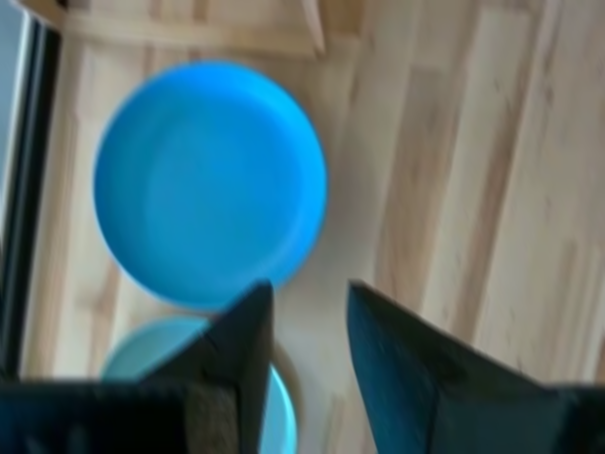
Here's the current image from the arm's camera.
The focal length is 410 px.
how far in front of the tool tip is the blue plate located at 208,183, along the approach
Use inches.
9.9
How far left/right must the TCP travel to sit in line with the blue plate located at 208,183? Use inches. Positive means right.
-2.8
